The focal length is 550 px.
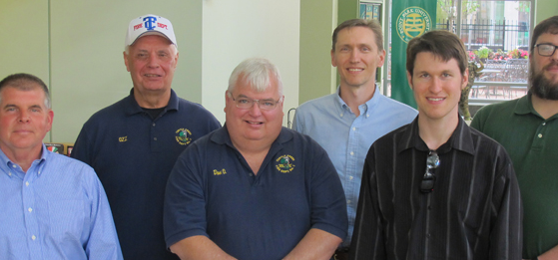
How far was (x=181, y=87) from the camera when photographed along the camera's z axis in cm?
391

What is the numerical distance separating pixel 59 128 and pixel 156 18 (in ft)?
5.39

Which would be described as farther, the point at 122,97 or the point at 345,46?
the point at 122,97

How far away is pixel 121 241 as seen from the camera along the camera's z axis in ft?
7.99

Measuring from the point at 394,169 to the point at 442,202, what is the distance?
21 cm

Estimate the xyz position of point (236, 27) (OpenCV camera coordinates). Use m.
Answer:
(-0.34, -0.81, 4.38)

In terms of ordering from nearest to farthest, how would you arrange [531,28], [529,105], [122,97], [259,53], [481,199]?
[481,199] < [529,105] < [122,97] < [259,53] < [531,28]

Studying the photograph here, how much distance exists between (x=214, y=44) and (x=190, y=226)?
219 cm

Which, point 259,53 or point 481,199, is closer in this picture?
point 481,199

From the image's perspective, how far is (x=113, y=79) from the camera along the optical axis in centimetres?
381

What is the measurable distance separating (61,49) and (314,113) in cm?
201

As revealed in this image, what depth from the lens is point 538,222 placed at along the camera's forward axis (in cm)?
213

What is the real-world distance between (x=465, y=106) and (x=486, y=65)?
5515 millimetres

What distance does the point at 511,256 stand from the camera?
6.06ft

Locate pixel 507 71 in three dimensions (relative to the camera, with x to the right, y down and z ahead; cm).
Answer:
(519, -134, 1231)

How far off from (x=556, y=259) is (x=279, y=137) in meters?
1.17

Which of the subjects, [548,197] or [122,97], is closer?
[548,197]

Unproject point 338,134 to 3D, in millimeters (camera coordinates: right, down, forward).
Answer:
(278, 23, 2534)

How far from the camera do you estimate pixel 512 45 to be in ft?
40.8

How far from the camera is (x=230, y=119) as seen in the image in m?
2.16

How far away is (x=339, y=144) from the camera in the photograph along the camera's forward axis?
2516 mm

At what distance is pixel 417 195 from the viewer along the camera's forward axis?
6.40ft

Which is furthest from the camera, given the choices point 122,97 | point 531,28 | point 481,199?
point 531,28
